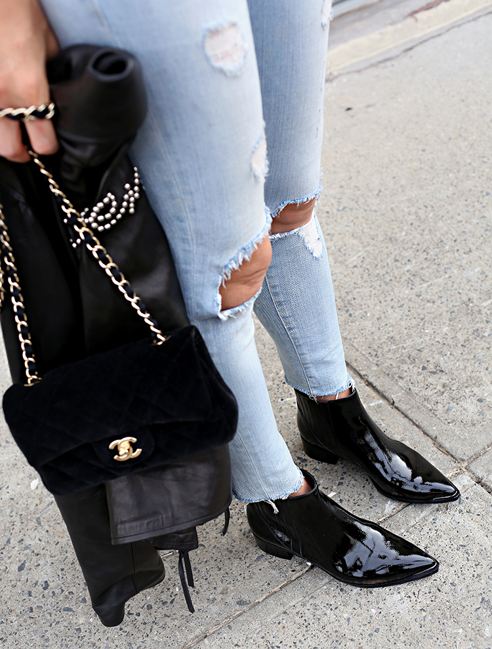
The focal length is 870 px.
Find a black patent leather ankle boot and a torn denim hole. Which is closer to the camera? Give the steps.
Black patent leather ankle boot: at (336, 540), depth ≈ 106.7 cm
Torn denim hole: at (236, 265), depth ≈ 86.1 cm
Depths: 86.1 < 106.7
Closer to the camera: torn denim hole
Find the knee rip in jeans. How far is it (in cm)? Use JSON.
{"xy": [245, 275], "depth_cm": 88.8}
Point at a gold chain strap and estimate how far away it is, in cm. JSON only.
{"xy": [98, 250], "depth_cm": 79.8}
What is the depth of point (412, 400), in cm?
130.3
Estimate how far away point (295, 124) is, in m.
0.95
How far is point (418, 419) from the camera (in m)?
1.27
